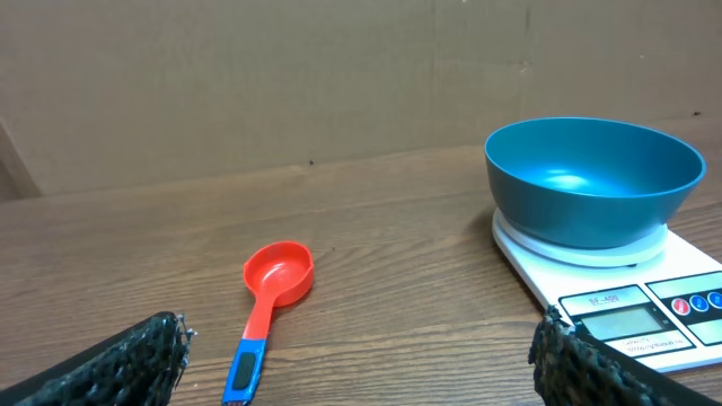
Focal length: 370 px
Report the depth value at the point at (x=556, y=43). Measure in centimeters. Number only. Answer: 56.0
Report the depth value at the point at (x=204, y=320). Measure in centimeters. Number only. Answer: 32.9
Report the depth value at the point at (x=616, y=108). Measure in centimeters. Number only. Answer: 61.9
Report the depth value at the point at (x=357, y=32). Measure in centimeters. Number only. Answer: 52.7
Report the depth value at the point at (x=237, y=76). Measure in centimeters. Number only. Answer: 54.0
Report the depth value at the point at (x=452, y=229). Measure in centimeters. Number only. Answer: 41.3
